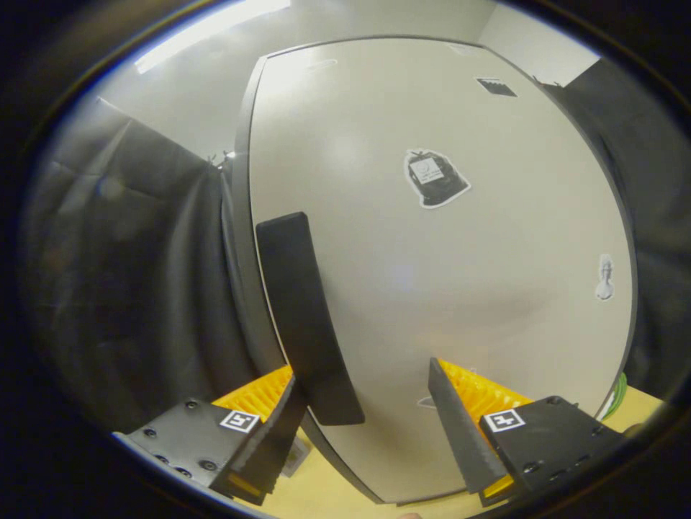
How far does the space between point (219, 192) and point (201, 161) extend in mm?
193

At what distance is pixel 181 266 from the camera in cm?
62.4

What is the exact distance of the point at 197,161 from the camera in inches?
30.22

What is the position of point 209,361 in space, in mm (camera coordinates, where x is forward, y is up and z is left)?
(572, -344, 431)

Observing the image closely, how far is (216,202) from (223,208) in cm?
4.6

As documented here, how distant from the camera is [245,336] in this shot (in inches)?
29.72

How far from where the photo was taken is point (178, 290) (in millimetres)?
587

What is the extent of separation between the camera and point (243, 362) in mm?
685

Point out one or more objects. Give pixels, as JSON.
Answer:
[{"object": "ceiling light strip", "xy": [211, 29]}, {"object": "dark cloth walls", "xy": [129, 289]}, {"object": "pale cabinet door", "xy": [430, 289]}]

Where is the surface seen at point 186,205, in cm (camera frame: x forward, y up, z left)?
(69.2, 22.8, 58.7)

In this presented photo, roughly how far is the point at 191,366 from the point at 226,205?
2.275ft

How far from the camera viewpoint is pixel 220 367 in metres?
0.596

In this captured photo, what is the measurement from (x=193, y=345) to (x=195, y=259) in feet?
1.041

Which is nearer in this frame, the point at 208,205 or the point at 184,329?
the point at 184,329

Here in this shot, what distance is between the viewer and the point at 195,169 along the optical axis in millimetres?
753

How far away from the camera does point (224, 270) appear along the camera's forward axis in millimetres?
788
